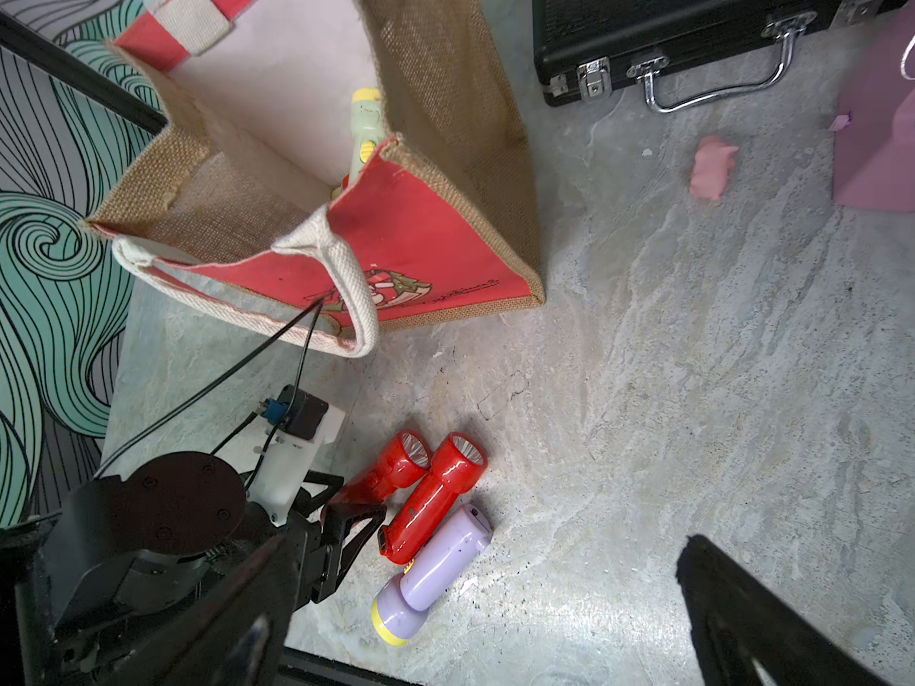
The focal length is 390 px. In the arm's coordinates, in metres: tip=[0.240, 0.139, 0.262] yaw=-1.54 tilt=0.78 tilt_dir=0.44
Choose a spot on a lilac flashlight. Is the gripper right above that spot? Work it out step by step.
Lilac flashlight: at (414, 589)
Going straight down, the gripper lands at: (591, 474)
Offset right in the picture ≈ -0.148 m
Offset up in the picture ≈ -0.091 m
Picture right, in the arm's axes = (cos(yaw), sin(yaw)) = (cos(-1.54), sin(-1.54)) = (0.031, -1.000)
Picture up, in the arm's axes = (-sin(yaw), cos(yaw)) = (1.000, 0.031)
Move = offset right × picture right + offset up × picture up = -0.148 × (0.031, -1.000) + (-0.091) × (1.000, 0.031) = (-0.096, 0.145) m
New position = tip + move = (0.240, 0.139) + (-0.096, 0.145) = (0.144, 0.284) m
Distance to move = √((-0.096)² + 0.145²) = 0.174 m
Lined up (within 0.02 m)? 0.174 ≥ 0.02, so no
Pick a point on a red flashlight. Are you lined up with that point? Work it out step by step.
Red flashlight: at (460, 463)
Going straight down, the gripper lands at: (591, 474)
Offset right in the picture ≈ -0.104 m
Offset up in the picture ≈ 0.008 m
Picture right, in the arm's axes = (cos(yaw), sin(yaw)) = (cos(-1.54), sin(-1.54)) = (0.031, -1.000)
Picture up, in the arm's axes = (-sin(yaw), cos(yaw)) = (1.000, 0.031)
Move = offset right × picture right + offset up × picture up = -0.104 × (0.031, -1.000) + 0.008 × (1.000, 0.031) = (0.005, 0.104) m
New position = tip + move = (0.240, 0.139) + (0.005, 0.104) = (0.245, 0.243) m
Distance to move = √(0.005² + 0.104²) = 0.104 m
Lined up (within 0.02 m)? 0.104 ≥ 0.02, so no
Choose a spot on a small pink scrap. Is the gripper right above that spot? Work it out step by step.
Small pink scrap: at (715, 163)
Going straight down, the gripper lands at: (591, 474)
Offset right in the picture ≈ 0.114 m
Offset up in the picture ≈ 0.233 m
Picture right, in the arm's axes = (cos(yaw), sin(yaw)) = (cos(-1.54), sin(-1.54)) = (0.031, -1.000)
Picture up, in the arm's axes = (-sin(yaw), cos(yaw)) = (1.000, 0.031)
Move = offset right × picture right + offset up × picture up = 0.114 × (0.031, -1.000) + 0.233 × (1.000, 0.031) = (0.237, -0.107) m
New position = tip + move = (0.240, 0.139) + (0.237, -0.107) = (0.477, 0.032) m
Distance to move = √(0.237² + (-0.107)²) = 0.260 m
Lined up (within 0.02 m)? 0.260 ≥ 0.02, so no
